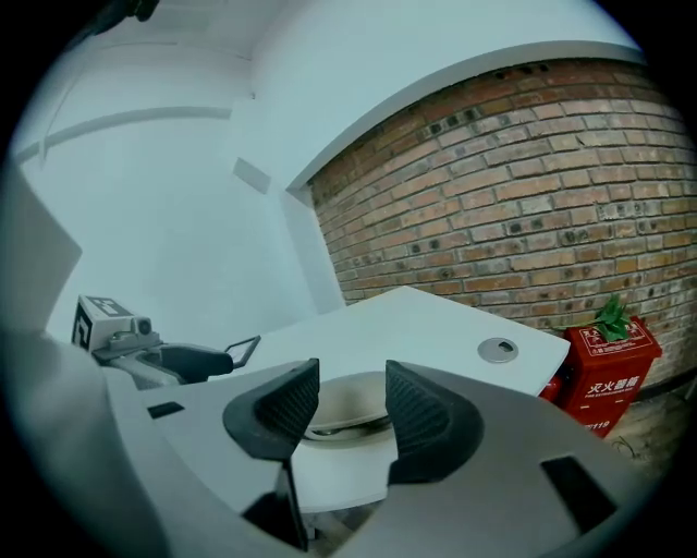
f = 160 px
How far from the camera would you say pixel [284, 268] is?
89.8 cm

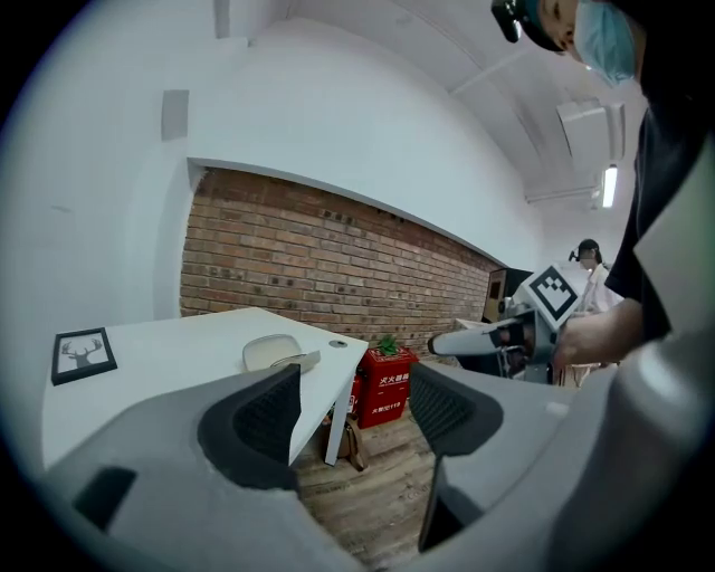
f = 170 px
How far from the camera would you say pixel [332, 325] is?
98.5 cm

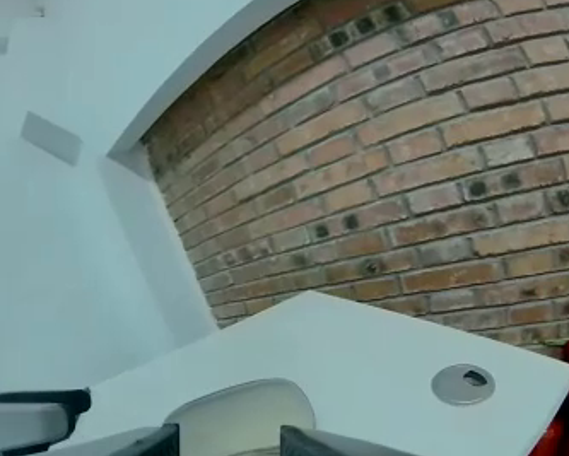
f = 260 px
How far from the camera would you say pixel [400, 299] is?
62.8 cm

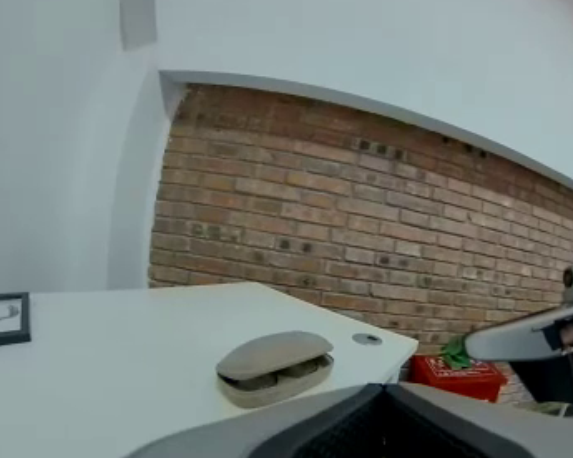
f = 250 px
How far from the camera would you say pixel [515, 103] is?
69.5 cm

